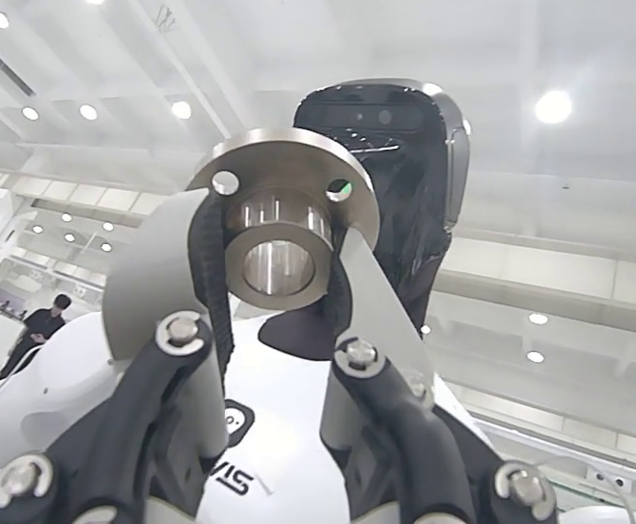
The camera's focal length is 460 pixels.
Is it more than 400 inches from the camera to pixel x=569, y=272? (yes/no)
No
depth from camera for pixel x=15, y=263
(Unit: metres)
Somewhere near 6.92 metres.
